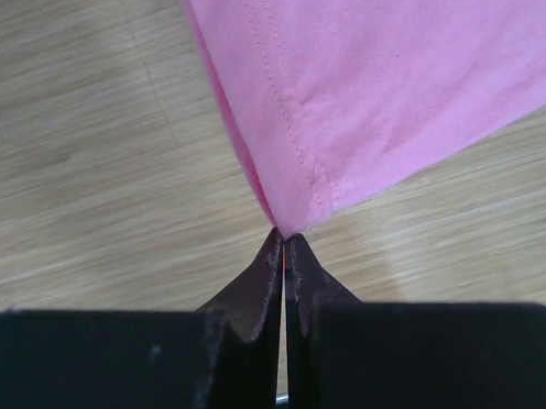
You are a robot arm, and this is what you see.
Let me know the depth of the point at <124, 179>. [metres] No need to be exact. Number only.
0.21
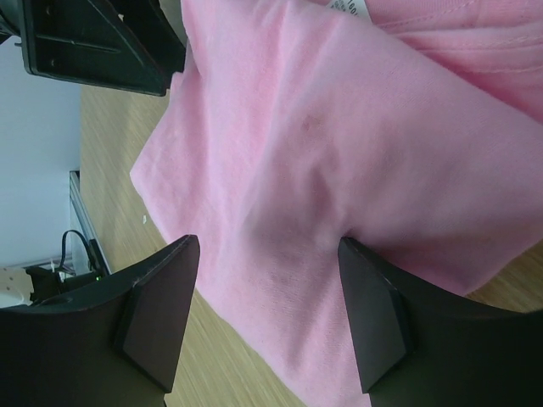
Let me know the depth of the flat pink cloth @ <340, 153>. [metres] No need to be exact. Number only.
0.13
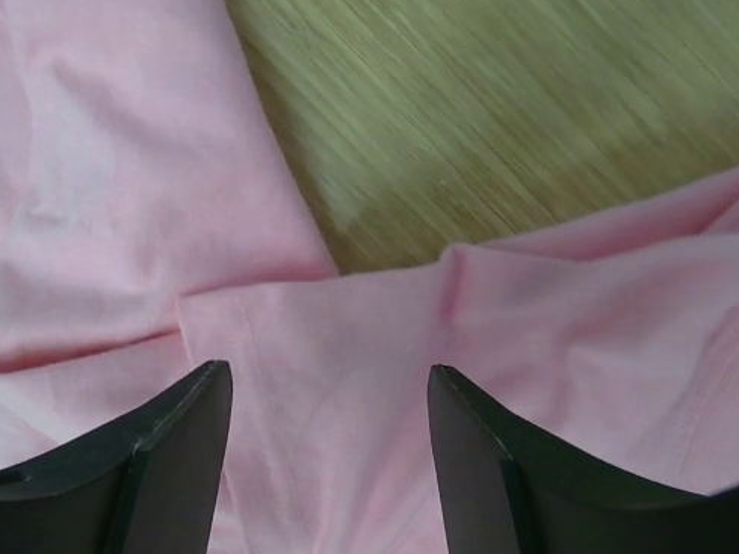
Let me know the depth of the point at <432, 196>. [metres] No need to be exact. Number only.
0.19
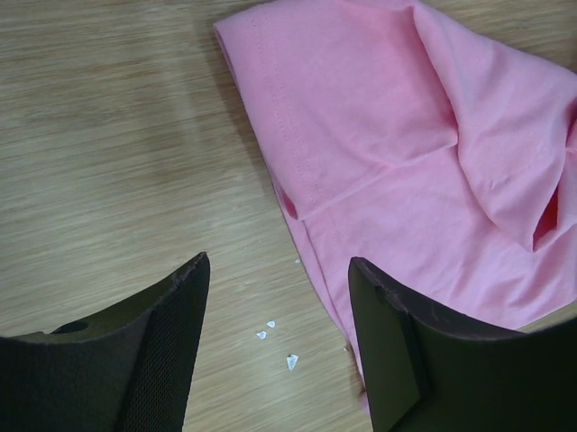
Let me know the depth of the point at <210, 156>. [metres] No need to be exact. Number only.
0.19
